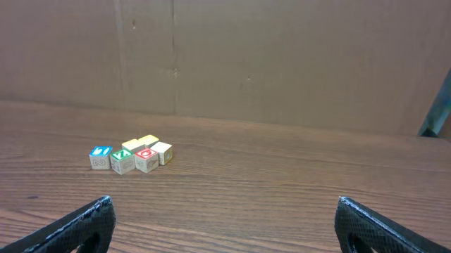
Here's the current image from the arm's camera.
(1) Looking down from my wrist, is the pale cube at (x=99, y=154) off to my left? True or false?
Solution: true
(2) How far past the fingertips, in the pointing direction, is the pale cube at (x=99, y=154)? No need to be exact. Reply in plain English.
Solution: 0.26 m from the fingertips.
